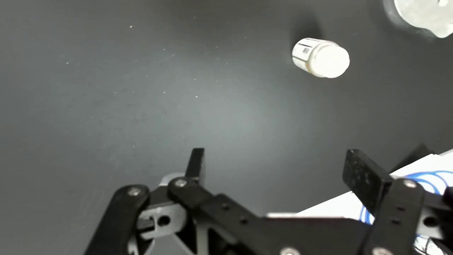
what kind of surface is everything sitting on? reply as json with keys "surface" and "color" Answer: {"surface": "flat, smooth tabletop", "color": "dark grey"}
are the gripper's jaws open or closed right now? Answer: open
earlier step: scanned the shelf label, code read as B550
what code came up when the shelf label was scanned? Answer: B550
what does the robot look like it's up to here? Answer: probably reaching for a small object
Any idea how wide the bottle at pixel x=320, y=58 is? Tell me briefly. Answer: roughly 52mm
